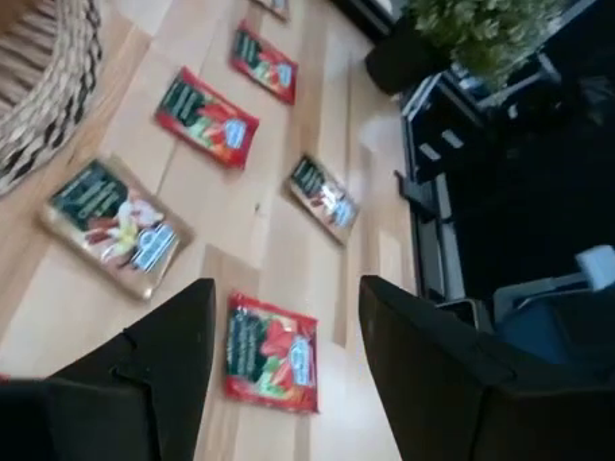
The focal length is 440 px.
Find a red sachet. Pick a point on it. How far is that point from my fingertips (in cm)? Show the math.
Where the fingertips would meet: at (291, 299), depth ≈ 11.0 cm
Red sachet: at (270, 353), depth ≈ 28.0 cm
Ahead = object depth − fingertip depth = 28.0 − 11.0 = 17.0 cm
Right of the fingertips ≈ 0.2 cm
Down from the fingertips ≈ 6.5 cm
Straight-line distance = √(ahead² + right² + down²) = √(17.0² + 0.2² + 6.5²) = 18.2 cm
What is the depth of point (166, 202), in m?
0.28
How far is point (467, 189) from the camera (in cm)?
266.4
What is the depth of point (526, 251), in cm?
218.0
